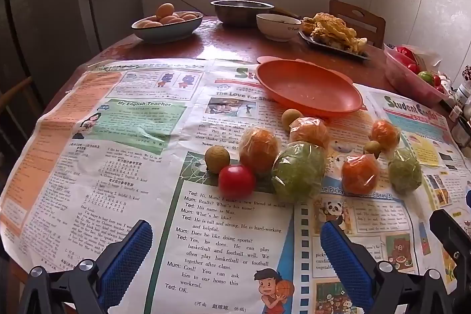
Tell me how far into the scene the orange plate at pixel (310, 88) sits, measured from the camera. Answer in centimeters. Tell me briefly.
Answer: About 28.4 cm from the camera.
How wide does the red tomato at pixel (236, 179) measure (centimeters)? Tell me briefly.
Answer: 2.9 cm or so.
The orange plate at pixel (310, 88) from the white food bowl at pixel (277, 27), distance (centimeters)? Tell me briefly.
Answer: About 22.5 cm, straight-line.
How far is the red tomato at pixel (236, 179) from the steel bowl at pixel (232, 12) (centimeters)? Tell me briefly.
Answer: Straight line: 51.2 cm.
